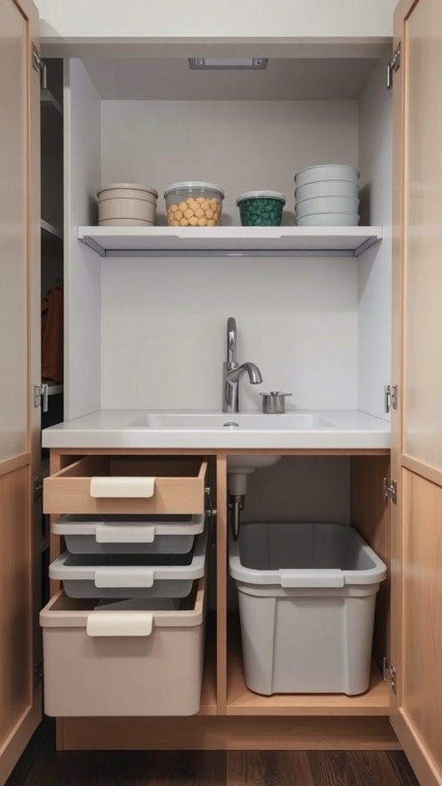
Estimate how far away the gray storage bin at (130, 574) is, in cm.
137.6
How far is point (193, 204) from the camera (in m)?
1.868
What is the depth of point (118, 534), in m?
1.378
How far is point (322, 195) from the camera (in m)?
1.848
